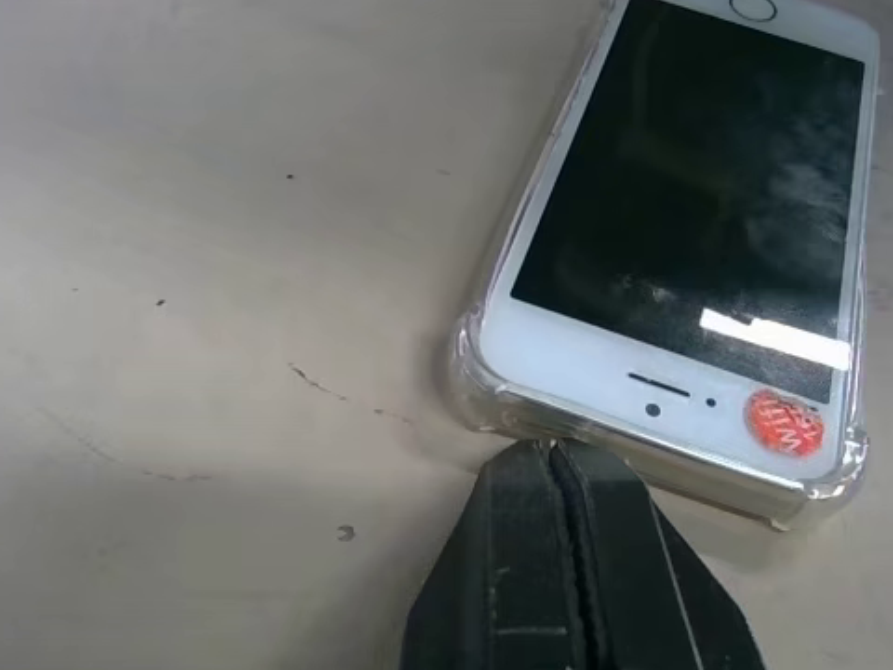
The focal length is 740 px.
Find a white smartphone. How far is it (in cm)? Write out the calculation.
Pixel: (706, 233)
Endpoints: (528, 176), (863, 288)
Apparent span = sqrt((863 - 528)**2 + (288 - 176)**2) = 353 px
Physical span ~ 5.8 cm
Depth = focal length * physical span / apparent span = 740 * 5.8 / 353 = 12.2 cm
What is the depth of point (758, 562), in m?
0.105
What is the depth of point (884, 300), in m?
0.130
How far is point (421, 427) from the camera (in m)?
0.108
